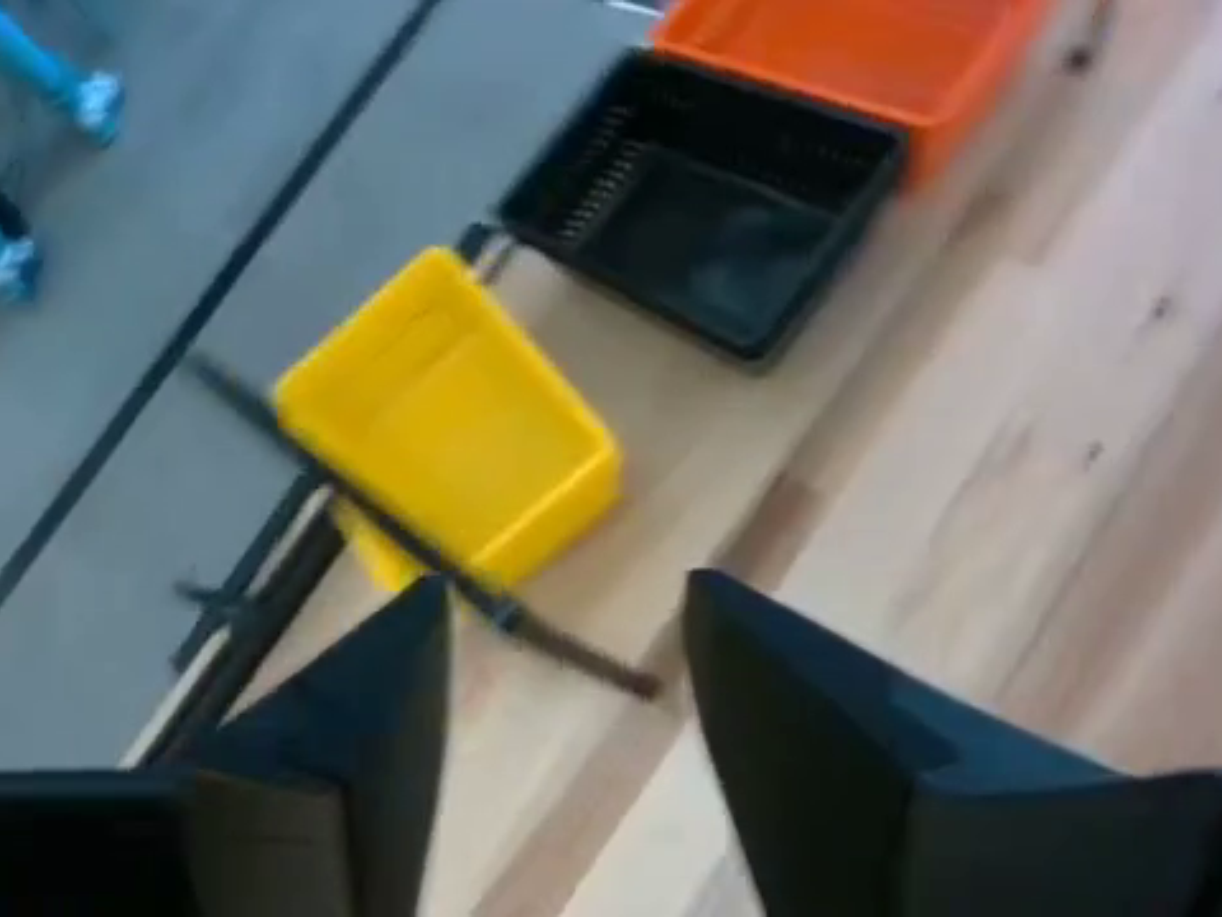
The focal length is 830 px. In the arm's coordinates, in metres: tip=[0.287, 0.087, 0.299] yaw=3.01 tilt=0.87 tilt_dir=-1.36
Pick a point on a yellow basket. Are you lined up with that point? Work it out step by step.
Yellow basket: pixel (459, 436)
Spot straight below the gripper: (771, 790)
Error right in the picture ≈ -0.130 m
Error up in the picture ≈ 0.174 m
Picture right, in the arm's axes = (cos(yaw), sin(yaw)) = (cos(3.01), sin(3.01)) = (-0.991, 0.131)
Picture up, in the arm's axes = (-sin(yaw), cos(yaw)) = (-0.131, -0.991)
Move = error right × picture right + error up × picture up = -0.130 × (-0.991, 0.131) + 0.174 × (-0.131, -0.991) = (0.106, -0.189) m
New position = tip + move = (0.287, 0.087) + (0.106, -0.189) = (0.393, -0.102) m
Distance to move = √(0.106² + (-0.189)²) = 0.217 m
Lined up (within 0.02 m)? 0.217 ≥ 0.02, so no
